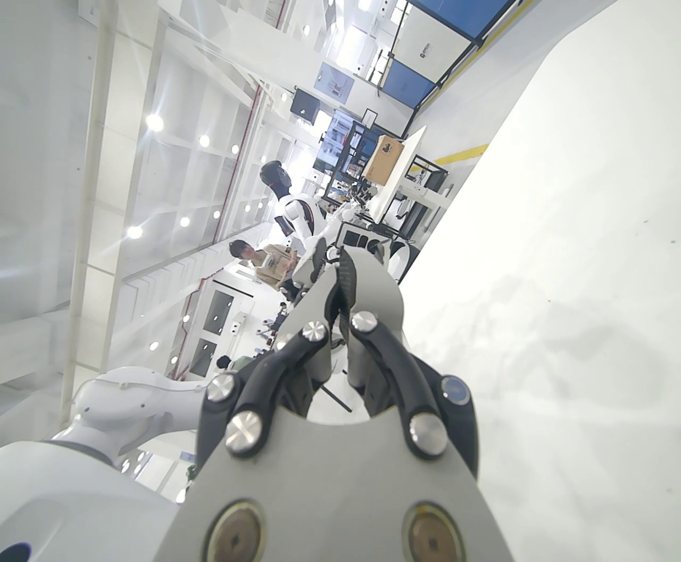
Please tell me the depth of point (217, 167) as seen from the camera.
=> ~4.39 m
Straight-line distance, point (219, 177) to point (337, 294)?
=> ~5.41 m
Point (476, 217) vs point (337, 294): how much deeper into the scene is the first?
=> ~0.30 m
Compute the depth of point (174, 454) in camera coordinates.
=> ~3.72 m
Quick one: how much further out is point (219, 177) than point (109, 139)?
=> ~2.08 m
